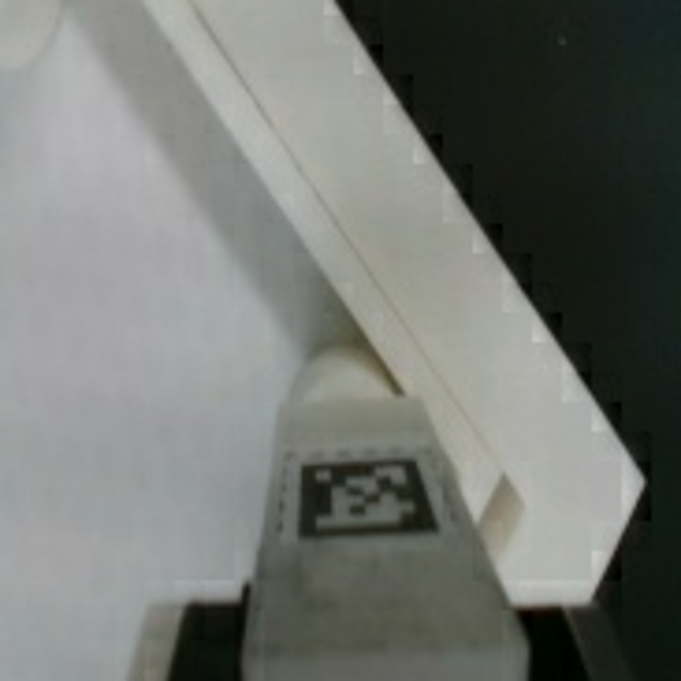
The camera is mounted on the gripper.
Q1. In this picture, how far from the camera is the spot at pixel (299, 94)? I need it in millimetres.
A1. 128 mm

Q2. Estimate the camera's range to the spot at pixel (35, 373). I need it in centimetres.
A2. 15.8 cm

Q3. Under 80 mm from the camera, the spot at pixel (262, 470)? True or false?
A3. False

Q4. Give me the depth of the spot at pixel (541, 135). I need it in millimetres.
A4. 158 mm

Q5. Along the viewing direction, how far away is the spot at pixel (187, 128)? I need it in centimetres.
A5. 15.3 cm

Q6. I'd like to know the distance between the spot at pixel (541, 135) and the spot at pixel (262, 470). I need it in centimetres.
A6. 9.0 cm

